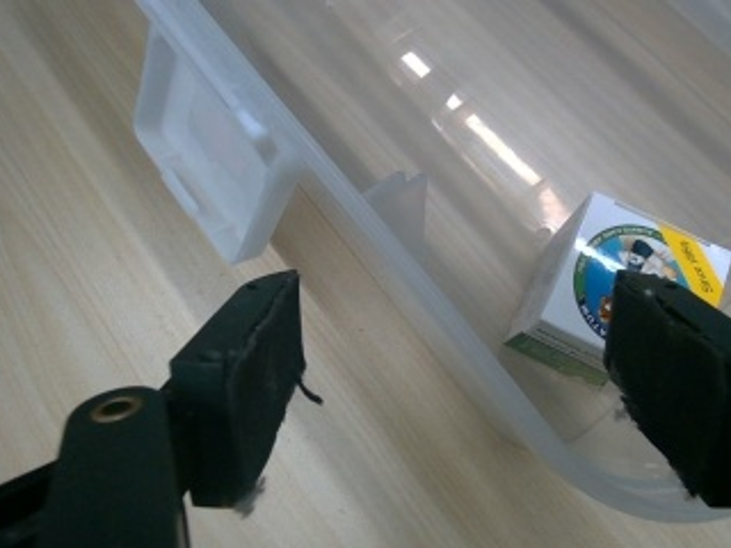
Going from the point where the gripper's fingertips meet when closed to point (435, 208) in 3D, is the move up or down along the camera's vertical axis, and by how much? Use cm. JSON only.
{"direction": "up", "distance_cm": 3.6}

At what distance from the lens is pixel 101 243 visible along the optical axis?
0.231 meters

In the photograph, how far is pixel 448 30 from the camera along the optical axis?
246 millimetres

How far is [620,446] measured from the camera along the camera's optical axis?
0.611 ft

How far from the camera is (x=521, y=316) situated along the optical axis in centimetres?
18.3

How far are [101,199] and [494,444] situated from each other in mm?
203

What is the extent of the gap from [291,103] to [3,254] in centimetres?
14.4

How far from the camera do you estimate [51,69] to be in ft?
0.855

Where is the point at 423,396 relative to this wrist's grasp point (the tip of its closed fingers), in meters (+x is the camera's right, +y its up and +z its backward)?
(0.004, -0.043, -0.088)

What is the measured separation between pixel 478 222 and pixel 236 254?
0.108 m

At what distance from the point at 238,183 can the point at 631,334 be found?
114 mm

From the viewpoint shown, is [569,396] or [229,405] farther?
[569,396]

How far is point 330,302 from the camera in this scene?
8.42 inches

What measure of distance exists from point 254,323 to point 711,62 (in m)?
0.264

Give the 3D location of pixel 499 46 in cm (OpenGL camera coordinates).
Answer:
(6.7, 11.3, -24.1)

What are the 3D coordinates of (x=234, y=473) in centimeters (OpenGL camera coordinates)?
(-1.9, -2.9, -7.3)

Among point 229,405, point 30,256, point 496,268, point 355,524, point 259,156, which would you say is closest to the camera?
point 229,405

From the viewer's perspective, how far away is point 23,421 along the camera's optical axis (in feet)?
0.697

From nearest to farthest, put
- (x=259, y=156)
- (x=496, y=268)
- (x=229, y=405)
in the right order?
(x=229, y=405) → (x=259, y=156) → (x=496, y=268)

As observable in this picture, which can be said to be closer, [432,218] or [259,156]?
[259,156]

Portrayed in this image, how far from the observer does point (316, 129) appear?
238 mm

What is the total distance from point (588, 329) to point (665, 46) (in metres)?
0.184

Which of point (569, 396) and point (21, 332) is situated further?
point (21, 332)

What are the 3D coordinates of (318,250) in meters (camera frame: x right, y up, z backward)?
(-0.020, 0.011, -0.221)

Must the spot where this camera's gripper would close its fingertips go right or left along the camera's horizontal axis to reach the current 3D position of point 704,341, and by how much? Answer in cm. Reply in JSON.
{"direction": "right", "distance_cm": 3.1}

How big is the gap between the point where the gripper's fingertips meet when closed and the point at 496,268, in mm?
107

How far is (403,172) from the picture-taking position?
22.7 centimetres
